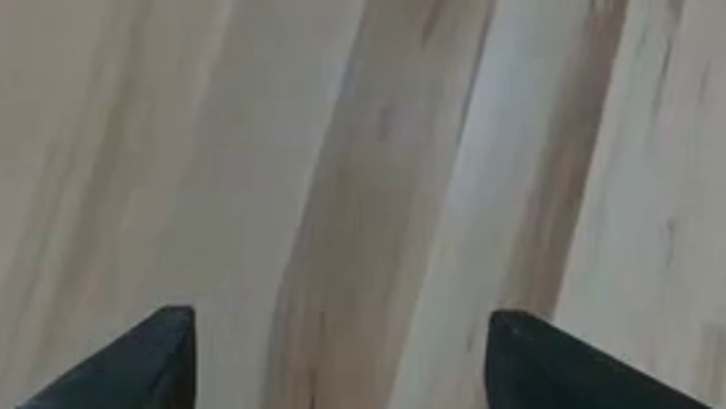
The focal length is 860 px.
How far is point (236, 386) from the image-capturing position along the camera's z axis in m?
0.268

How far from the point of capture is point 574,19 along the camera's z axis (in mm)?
303

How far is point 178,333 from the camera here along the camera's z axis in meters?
0.094

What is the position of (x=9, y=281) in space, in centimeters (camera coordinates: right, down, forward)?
(-11.5, 2.5, 26.8)

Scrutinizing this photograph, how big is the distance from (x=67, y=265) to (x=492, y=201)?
0.462 ft

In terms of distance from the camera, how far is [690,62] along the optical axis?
0.998 ft

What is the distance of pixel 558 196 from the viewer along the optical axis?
290 millimetres

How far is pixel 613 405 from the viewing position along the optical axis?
0.081m

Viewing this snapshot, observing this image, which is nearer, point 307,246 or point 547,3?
point 307,246

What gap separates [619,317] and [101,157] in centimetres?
17.7

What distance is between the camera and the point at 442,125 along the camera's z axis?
29.2cm

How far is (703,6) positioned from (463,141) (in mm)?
99

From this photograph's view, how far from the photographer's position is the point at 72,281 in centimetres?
27.0

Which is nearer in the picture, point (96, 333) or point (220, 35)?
point (96, 333)

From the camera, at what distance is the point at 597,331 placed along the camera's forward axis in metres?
0.283

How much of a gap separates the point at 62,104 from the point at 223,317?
0.091 meters

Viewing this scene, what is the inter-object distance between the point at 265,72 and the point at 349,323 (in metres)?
0.089

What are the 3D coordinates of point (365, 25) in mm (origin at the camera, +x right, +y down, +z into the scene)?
(0, -62, 296)

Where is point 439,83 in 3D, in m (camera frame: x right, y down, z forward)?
(0.025, -0.041, 0.295)

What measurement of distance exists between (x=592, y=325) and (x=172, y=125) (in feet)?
0.499

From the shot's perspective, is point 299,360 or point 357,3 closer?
point 299,360
